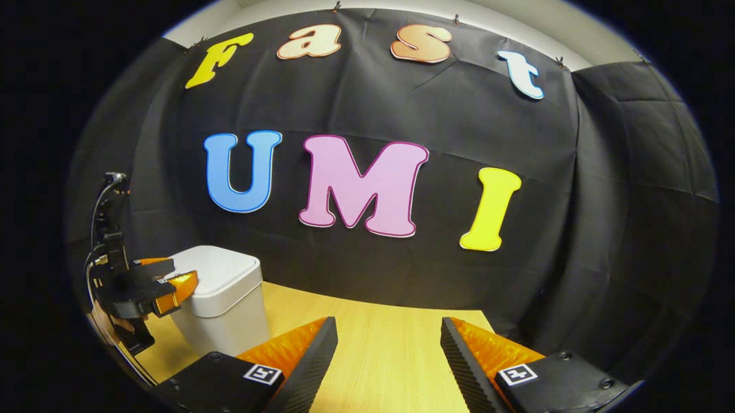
Hey, which is nearer the camera, pixel (283, 139) or pixel (480, 305)? Answer in a sentence.
=> When pixel (283, 139) and pixel (480, 305) are compared by distance to the camera, the closer is pixel (283, 139).
How far do you reckon pixel (223, 272) is from pixel (283, 139)? Answer in a sentence.
=> The vector from pixel (223, 272) to pixel (283, 139) has a length of 47.3 cm.
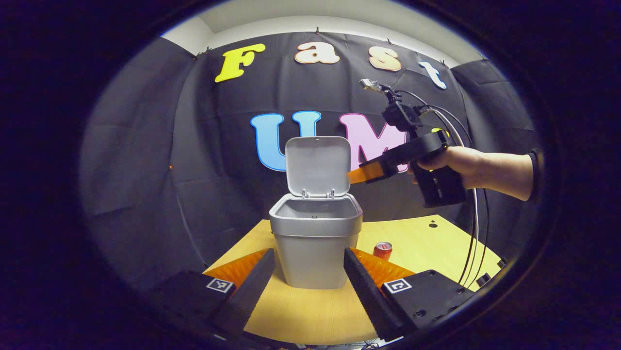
Hey, which is nearer the camera, pixel (251, 136) or pixel (205, 276)? Answer in a sentence.
=> When pixel (251, 136) and pixel (205, 276) are compared by distance to the camera, the closer is pixel (205, 276).
How far do you reckon pixel (251, 136) is from pixel (412, 183)? Answer in a sentence.
=> The vector from pixel (251, 136) to pixel (412, 183) has a length of 87.9 cm.
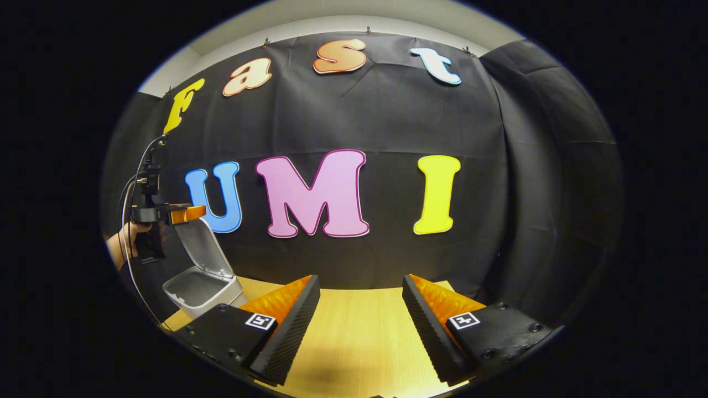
How far do you reckon pixel (461, 171) is from pixel (308, 127)? Answer in a sentence.
=> The vector from pixel (461, 171) to pixel (308, 127) has a length of 56.3 cm.
